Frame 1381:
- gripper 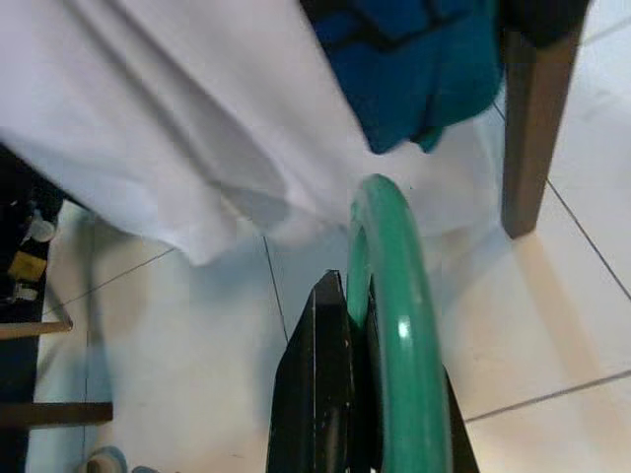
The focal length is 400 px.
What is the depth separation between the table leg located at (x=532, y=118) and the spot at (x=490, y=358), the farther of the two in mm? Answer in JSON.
{"answer_mm": 251}
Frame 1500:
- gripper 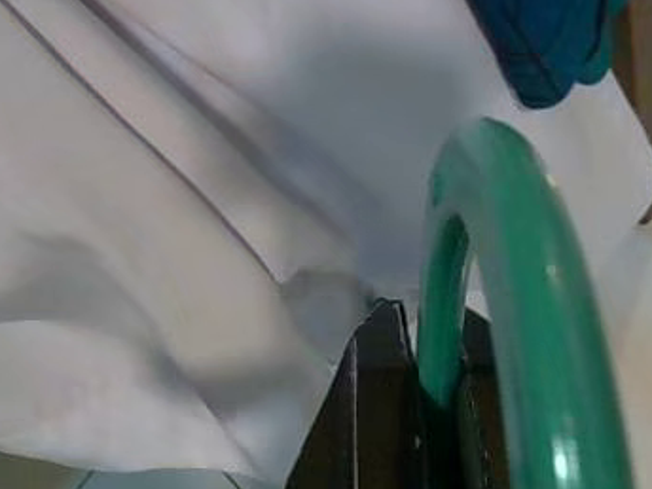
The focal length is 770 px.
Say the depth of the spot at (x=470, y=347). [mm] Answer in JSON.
{"answer_mm": 77}
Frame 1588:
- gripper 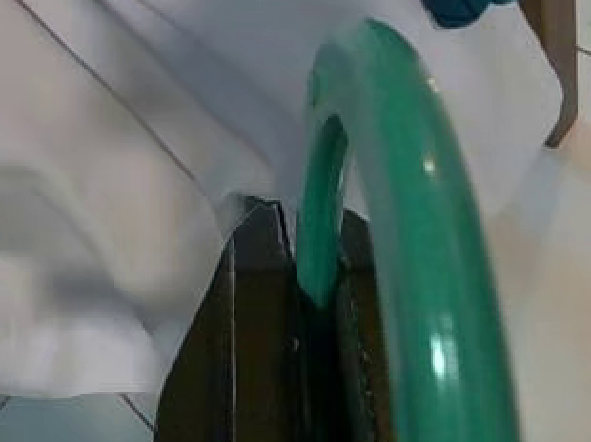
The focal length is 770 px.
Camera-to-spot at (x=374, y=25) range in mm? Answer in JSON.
{"answer_mm": 68}
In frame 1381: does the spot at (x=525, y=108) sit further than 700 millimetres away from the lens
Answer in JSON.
{"answer": false}
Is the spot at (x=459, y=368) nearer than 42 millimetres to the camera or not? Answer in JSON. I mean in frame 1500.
{"answer": false}
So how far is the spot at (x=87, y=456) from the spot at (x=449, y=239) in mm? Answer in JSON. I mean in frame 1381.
{"answer_mm": 962}
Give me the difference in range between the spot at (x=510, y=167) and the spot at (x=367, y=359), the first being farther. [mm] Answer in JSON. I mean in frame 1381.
{"answer_mm": 416}
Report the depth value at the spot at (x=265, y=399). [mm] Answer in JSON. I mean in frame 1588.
{"answer_mm": 72}
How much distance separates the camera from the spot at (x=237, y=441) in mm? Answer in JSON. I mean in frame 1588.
{"answer_mm": 70}
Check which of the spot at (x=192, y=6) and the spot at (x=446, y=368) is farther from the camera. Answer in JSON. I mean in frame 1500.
{"answer": "spot at (x=192, y=6)"}
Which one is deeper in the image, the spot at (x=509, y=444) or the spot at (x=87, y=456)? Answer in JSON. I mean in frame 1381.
{"answer": "spot at (x=87, y=456)"}
